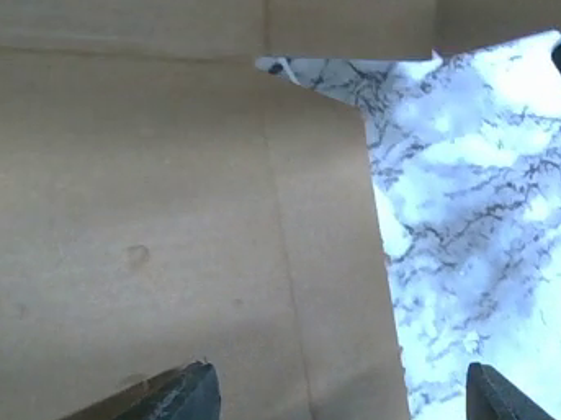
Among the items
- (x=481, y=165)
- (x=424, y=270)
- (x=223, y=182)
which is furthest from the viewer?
(x=481, y=165)

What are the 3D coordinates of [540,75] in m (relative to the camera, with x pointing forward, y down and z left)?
(0.248, -0.048, -0.093)

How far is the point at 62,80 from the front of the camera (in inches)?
5.89

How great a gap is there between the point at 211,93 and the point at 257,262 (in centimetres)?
4.0

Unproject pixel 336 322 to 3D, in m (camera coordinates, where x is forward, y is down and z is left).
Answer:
(0.179, 0.029, -0.015)

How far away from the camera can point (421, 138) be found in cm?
20.8

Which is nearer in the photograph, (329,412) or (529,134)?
(329,412)

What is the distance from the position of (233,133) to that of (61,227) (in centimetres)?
4.6

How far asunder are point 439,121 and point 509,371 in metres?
0.082

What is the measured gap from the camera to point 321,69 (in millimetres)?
189

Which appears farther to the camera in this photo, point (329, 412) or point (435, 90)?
point (435, 90)

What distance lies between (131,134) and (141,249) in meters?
0.024

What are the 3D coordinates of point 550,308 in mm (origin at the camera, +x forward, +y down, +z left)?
(234, 34, -94)

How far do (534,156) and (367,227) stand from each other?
0.277ft

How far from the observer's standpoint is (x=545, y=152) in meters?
0.244

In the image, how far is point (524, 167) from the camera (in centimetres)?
23.5

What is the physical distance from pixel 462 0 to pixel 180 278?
9.2 centimetres

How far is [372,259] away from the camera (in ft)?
0.621

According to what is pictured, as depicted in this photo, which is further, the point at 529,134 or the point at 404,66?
the point at 529,134

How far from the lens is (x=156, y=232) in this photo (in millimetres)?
155

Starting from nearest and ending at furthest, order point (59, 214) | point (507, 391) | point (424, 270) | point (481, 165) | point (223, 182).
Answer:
point (507, 391) < point (59, 214) < point (223, 182) < point (424, 270) < point (481, 165)

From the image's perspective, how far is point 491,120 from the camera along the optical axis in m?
0.228

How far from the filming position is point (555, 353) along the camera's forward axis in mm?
231
